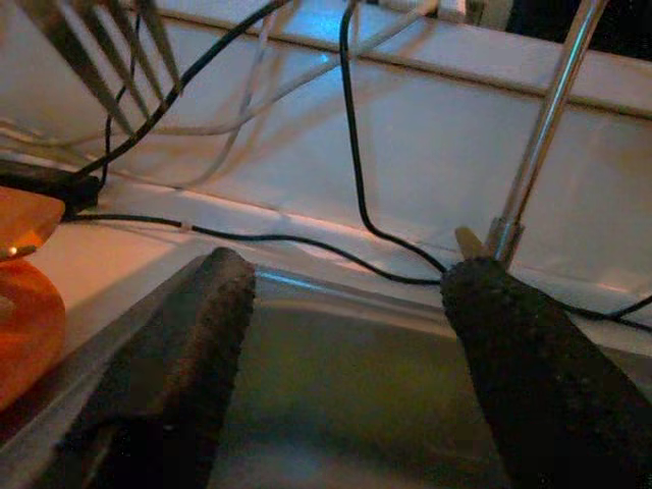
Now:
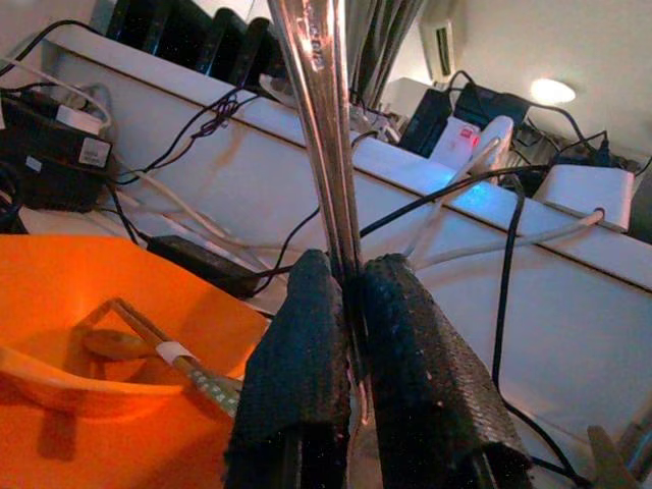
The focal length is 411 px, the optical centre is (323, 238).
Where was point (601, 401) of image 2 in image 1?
[472, 211]
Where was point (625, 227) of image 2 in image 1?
[464, 13]
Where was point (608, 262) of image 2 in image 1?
[457, 61]
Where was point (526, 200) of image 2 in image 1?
[362, 6]
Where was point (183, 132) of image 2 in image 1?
out of view
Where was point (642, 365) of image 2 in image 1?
[502, 164]
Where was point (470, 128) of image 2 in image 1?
out of view
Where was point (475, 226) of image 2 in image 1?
[318, 55]
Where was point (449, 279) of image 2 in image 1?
[304, 124]
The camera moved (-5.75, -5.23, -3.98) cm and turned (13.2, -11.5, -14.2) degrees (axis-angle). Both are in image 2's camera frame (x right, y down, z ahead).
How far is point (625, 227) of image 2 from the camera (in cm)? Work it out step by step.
In image 1: (464, 13)
Lens distortion: small
Without the rotation = (464, 13) rotated by (-13.2, 11.5, 14.2) degrees = (589, 158)
Disparity in y = 158 − 227 = -69 px
Pixels from centre = 158 − 238 = -80 px
Depth = (focal length × move down − pixels from centre × move ahead) ÷ disparity = (411 × (-5.23) − (-80) × (-3.98)) ÷ (-69) = (-2149.53 − 318.4) ÷ (-69) = -2467.93 ÷ (-69) = 35.8 cm
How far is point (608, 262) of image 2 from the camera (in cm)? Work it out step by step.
In image 1: (457, 61)
Lens distortion: small
Without the rotation = (457, 61) rotated by (-13.2, 11.5, 14.2) degrees = (574, 201)
Disparity in y = 201 − 262 = -61 px
Pixels from centre = 201 − 238 = -37 px
Depth = (focal length × move down − pixels from centre × move ahead) ÷ disparity = (411 × (-5.23) − (-37) × (-3.98)) ÷ (-61) = (-2149.53 − 147.26) ÷ (-61) = -2296.79 ÷ (-61) = 37.7 cm
